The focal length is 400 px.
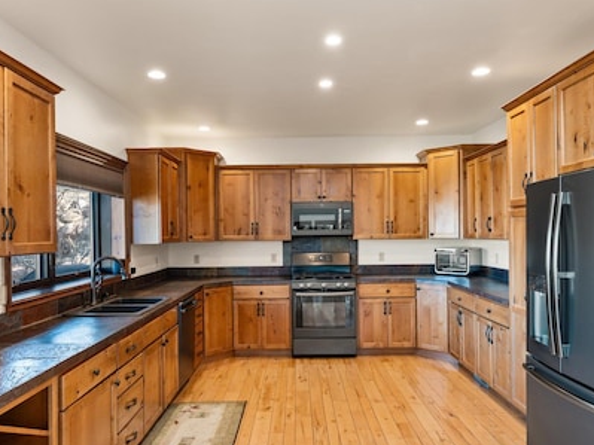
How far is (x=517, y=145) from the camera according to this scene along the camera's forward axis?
2920mm

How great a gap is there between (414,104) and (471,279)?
2.17 meters

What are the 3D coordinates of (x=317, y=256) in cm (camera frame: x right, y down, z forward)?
(28, 46, 532)

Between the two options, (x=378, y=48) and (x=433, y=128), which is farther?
(x=433, y=128)

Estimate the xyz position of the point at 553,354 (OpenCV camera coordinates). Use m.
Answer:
(1.42, 0.74, 2.22)

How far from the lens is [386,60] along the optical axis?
304 cm

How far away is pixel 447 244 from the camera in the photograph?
5.46 metres

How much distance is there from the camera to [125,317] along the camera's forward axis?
2.72 meters

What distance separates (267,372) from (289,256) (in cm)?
164

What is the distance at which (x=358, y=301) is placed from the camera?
4.85m

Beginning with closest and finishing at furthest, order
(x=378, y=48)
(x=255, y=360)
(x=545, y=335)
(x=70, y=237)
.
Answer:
(x=545, y=335), (x=378, y=48), (x=70, y=237), (x=255, y=360)

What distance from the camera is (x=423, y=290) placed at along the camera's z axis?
4834mm

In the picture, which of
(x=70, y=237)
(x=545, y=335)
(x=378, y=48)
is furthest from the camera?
(x=70, y=237)

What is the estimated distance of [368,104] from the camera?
13.4 ft

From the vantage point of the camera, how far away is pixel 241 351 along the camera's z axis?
191 inches

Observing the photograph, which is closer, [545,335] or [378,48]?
[545,335]

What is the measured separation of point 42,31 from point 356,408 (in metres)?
3.57

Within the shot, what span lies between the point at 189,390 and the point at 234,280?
4.85ft

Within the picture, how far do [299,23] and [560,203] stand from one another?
1798 millimetres

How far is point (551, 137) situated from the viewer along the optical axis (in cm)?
252

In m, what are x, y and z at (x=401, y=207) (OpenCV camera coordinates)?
(1.34, -0.18, 5.18)

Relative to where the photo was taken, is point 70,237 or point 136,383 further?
point 70,237

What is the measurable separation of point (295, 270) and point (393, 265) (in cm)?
133
